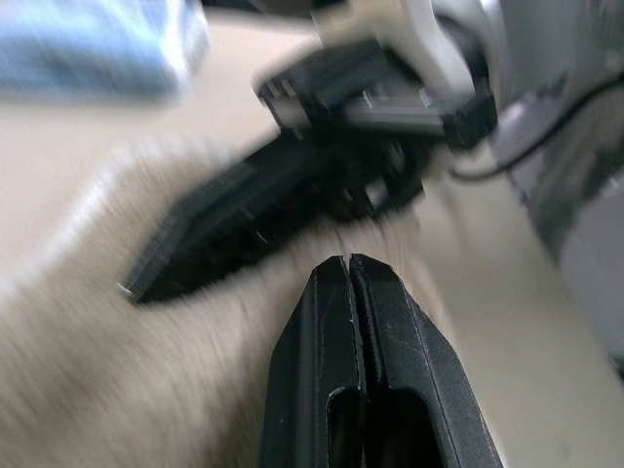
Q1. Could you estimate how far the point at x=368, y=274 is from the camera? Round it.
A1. 3 in.

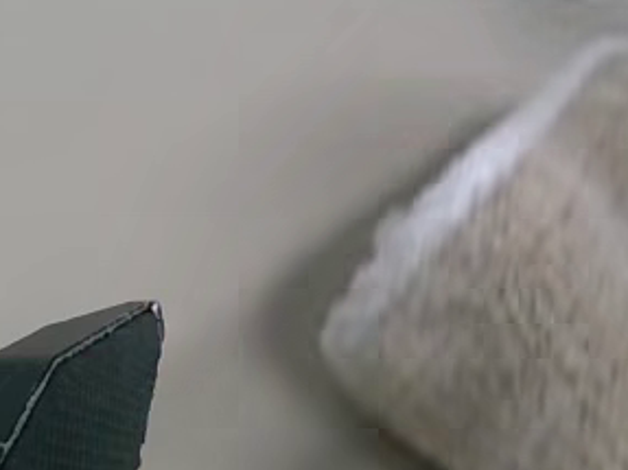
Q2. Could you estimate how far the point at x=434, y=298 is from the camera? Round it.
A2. 6 in.

